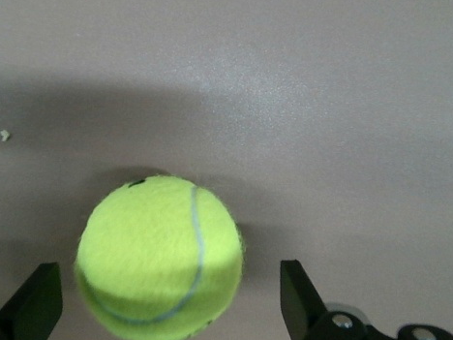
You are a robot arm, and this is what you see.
the ball breadth ... 6.3 cm
measured depth of the ball ... 13.0 cm
